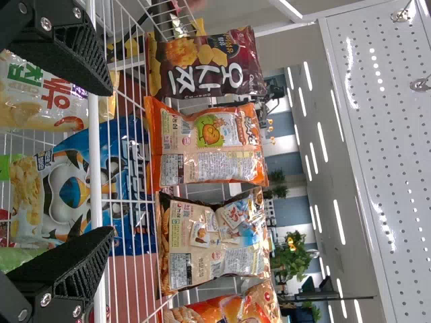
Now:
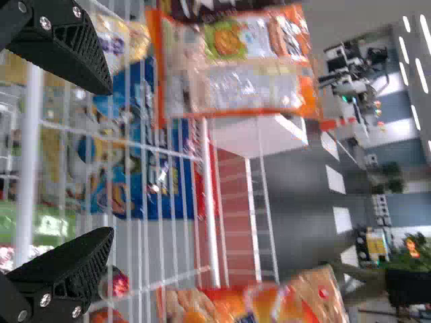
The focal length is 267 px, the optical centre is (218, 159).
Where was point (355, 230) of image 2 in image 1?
hidden
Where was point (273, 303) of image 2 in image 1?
[238, 308]
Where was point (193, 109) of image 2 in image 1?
[185, 181]
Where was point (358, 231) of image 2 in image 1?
hidden
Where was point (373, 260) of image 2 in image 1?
hidden
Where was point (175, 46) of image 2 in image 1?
[173, 134]
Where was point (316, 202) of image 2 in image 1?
hidden
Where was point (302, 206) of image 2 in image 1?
hidden
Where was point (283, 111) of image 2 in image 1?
[244, 182]
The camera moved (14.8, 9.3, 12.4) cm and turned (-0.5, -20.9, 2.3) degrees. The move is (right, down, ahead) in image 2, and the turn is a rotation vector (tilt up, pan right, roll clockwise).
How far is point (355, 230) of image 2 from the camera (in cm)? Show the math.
Match in image 1: hidden, so can't triangulate
Estimated depth: about 628.3 cm
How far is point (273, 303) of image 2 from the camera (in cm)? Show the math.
Match in image 1: (238, 308)
Lens distortion: small
Corrected for the turn = (238, 308) rotated by (0.5, 20.9, -2.3) degrees = (350, 317)
Shift in x = 350 - 273 = 77 px
Pixels from centre = 350 - 218 = 132 px
Depth = (focal length * move right - pixels from centre * move ahead) / shift = (267 * 14.8 - 132 * 12.4) / 77 = (3951.6 - 1636.8) / 77 = 2314.8 / 77 = 30.1 cm
